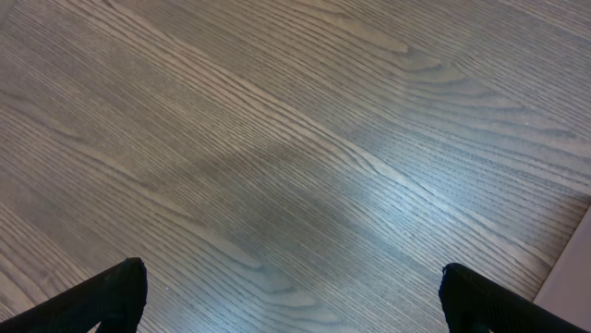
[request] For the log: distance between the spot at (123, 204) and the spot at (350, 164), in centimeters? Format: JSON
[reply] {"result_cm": 26.5}
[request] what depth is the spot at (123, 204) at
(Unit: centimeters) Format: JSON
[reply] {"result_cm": 34.8}
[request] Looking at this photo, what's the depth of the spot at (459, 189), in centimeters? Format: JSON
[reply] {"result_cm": 30.5}
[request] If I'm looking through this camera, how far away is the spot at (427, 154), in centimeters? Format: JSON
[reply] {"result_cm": 31.2}
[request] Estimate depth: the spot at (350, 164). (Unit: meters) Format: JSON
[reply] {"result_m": 0.321}
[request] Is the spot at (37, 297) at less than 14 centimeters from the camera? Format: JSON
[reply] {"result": false}
